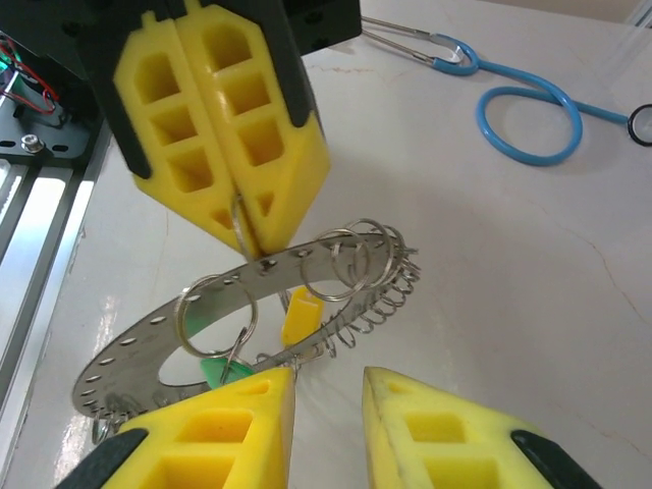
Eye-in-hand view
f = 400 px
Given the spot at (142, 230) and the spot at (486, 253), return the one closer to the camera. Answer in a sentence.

Comparing how far the spot at (142, 230) and the spot at (486, 253) are from the camera, the nearer is the spot at (142, 230).

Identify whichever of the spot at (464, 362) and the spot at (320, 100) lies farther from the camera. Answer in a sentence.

Given the spot at (464, 362) and the spot at (320, 100), the farther one from the lens is the spot at (320, 100).

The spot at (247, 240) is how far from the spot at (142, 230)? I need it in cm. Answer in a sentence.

The distance separating the spot at (142, 230) and the spot at (247, 240) is roughly 20.3cm.

